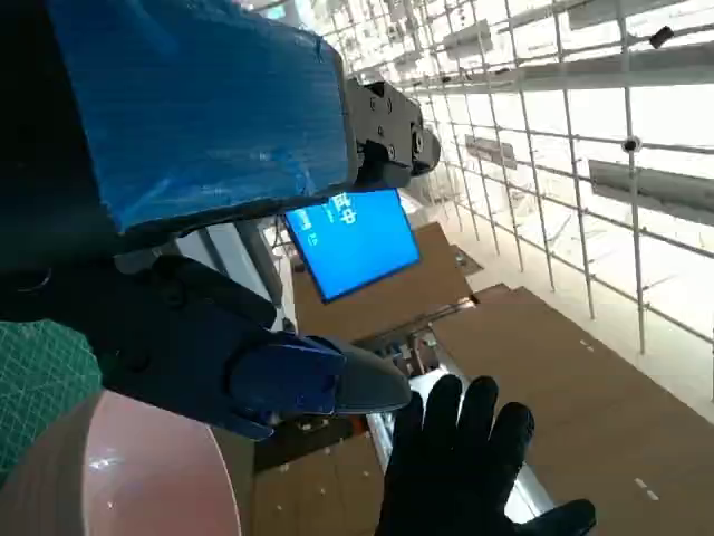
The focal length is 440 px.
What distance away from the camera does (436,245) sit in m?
4.184

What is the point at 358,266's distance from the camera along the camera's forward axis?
1.380 metres

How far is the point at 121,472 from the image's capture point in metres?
0.310

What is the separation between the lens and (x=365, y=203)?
1332 mm

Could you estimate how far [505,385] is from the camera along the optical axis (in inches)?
107.80

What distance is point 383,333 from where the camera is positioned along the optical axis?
372.2cm

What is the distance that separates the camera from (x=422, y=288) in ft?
12.877

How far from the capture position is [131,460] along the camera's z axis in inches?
12.42
